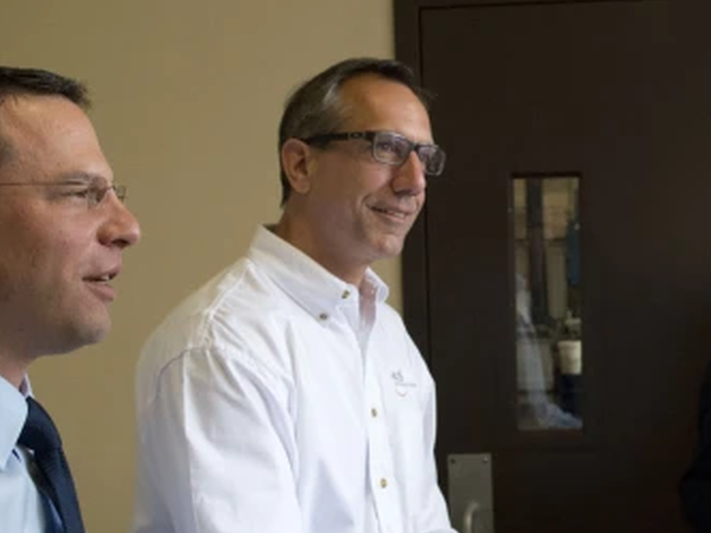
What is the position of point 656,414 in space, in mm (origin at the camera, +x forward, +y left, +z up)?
(2953, -723, -356)

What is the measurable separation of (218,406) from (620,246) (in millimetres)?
1422

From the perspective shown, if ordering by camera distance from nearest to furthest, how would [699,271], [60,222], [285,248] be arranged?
1. [60,222]
2. [285,248]
3. [699,271]

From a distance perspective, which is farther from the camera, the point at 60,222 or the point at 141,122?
the point at 141,122

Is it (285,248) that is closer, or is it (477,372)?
(285,248)

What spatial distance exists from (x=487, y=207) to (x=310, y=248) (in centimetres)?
92

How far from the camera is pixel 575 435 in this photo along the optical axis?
9.79 feet

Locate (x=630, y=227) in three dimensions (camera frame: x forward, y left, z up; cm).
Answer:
(300, -66, 10)

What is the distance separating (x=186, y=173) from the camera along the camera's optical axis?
10.4 feet

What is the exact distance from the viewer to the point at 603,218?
3.01m

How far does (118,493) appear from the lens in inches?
124

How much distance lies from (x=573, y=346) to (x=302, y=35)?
101 centimetres

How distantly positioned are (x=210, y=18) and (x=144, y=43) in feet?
0.58

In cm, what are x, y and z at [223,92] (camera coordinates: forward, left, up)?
(319, 32, 43)

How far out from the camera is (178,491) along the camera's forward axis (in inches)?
72.9

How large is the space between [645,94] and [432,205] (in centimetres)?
58

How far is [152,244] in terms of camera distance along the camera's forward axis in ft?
10.4

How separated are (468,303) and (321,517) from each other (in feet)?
3.78

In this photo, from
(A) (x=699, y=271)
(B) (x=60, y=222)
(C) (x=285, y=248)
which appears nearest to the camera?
(B) (x=60, y=222)

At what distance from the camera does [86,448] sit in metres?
3.17

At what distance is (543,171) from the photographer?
304 centimetres

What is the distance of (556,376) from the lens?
9.91ft
